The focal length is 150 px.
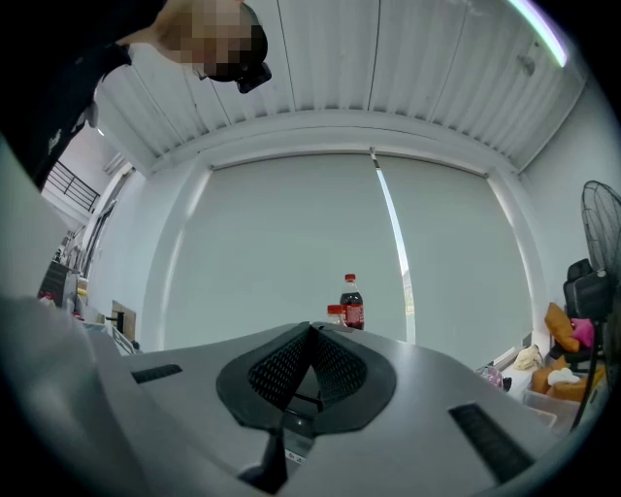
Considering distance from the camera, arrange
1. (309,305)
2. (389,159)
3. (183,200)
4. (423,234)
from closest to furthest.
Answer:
(309,305), (423,234), (183,200), (389,159)

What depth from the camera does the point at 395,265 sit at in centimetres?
82.7

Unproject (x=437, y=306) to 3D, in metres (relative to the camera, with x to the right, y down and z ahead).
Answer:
(0.773, 0.343, 0.710)

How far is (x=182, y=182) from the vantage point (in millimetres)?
1007

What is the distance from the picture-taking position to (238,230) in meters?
0.990

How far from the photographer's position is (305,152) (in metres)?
1.226

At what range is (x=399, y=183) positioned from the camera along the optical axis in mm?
1056

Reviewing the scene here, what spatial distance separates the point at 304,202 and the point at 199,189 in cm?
111.2

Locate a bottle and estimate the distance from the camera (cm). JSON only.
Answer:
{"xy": [350, 303], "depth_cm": 34.3}

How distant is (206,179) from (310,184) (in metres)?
1.142

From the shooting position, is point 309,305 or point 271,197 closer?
point 309,305

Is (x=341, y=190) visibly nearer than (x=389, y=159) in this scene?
Yes

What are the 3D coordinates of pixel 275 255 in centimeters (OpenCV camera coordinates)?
(-23.3, 3.1, 90.0)

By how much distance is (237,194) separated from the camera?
1127mm

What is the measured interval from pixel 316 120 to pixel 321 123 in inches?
2.11

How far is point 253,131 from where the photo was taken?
1121 mm

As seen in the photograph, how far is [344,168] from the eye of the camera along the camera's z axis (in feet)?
3.762

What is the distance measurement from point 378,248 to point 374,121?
1226 millimetres
